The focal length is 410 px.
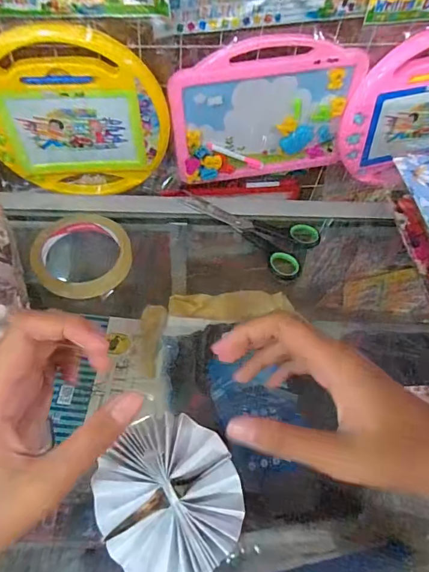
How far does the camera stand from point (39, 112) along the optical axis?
23.79 inches

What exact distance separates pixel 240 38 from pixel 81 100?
241 mm

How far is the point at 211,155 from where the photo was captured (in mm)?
712

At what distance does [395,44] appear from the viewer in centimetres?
59.4

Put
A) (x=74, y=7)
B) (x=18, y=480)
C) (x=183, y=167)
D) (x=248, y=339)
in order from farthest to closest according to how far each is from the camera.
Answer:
1. (x=183, y=167)
2. (x=74, y=7)
3. (x=248, y=339)
4. (x=18, y=480)

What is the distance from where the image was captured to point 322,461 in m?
0.211

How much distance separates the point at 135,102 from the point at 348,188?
42.4cm

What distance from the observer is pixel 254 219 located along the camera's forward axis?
0.451 m

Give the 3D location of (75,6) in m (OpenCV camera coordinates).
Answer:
(-0.174, -0.349, 0.515)

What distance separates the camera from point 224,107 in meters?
0.648

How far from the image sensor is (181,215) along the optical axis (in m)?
0.468

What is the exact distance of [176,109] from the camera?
0.636 m

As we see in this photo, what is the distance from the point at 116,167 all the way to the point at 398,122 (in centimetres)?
48.1

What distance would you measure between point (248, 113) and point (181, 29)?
166 millimetres

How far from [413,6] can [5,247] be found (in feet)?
1.974

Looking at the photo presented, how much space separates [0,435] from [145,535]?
14.8cm

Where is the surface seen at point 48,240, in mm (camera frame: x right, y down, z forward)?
(-166, -46, 413)

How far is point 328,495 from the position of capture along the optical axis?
1.337 ft

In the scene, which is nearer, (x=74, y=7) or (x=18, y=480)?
(x=18, y=480)

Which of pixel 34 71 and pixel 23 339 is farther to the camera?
pixel 34 71

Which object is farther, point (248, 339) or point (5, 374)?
point (248, 339)

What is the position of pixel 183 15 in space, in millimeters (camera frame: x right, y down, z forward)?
(-40, -351, 534)

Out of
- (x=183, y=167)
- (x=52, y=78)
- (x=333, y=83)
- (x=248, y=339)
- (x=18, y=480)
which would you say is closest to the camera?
(x=18, y=480)
